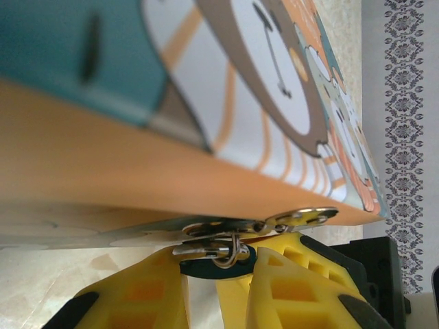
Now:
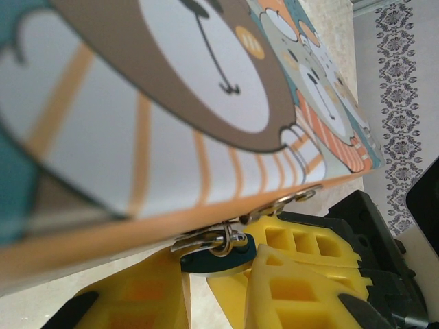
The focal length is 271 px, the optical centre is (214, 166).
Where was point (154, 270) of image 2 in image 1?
on the gripper
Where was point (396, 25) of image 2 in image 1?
[405, 3]
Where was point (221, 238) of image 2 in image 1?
moved
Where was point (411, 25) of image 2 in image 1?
[421, 2]
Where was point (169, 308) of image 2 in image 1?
on the gripper
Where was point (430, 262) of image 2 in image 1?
out of view
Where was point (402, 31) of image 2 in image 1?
[412, 9]
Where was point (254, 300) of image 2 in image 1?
on the gripper
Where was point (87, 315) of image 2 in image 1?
on the gripper
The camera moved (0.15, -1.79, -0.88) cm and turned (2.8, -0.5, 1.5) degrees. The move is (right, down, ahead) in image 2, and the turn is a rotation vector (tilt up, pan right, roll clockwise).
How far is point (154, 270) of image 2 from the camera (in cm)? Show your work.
Same point in image 1: it moves with the camera, so can't triangulate
Depth by eye: about 7.5 cm
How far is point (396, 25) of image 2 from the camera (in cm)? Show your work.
Same point in image 1: (405, 3)
Lens distortion: small
Corrected for the turn = (405, 3) rotated by (-2.8, 0.5, -1.5) degrees = (399, 15)
Disparity in y = 15 - 25 = -10 px
Pixels from centre = 15 - 166 = -151 px
Depth = (focal length * move down - pixels from centre * move ahead) / disparity = (271 * (-1.79) - (-151) * (-0.88)) / (-10) = (-485.09 - 132.88) / (-10) = -617.97 / (-10) = 61.8 cm
